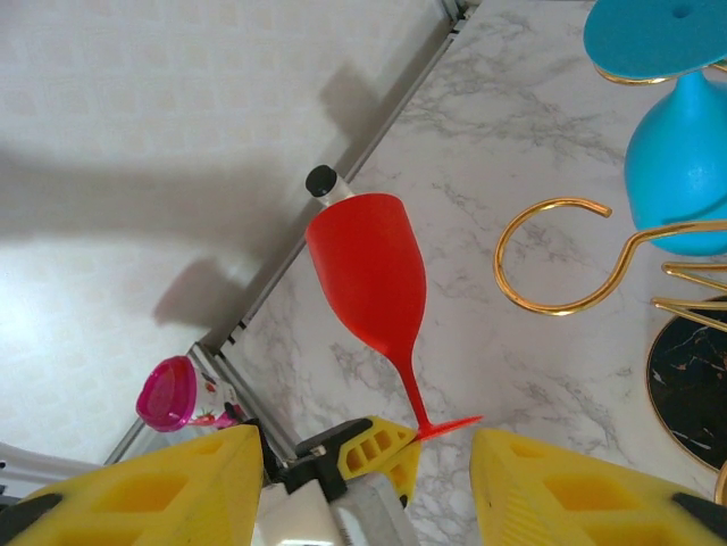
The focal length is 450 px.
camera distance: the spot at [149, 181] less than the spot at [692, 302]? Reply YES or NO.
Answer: NO.
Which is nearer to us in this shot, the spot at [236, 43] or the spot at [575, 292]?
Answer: spot at [575, 292]
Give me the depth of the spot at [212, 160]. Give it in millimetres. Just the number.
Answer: 634
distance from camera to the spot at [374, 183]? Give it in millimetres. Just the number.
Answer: 684
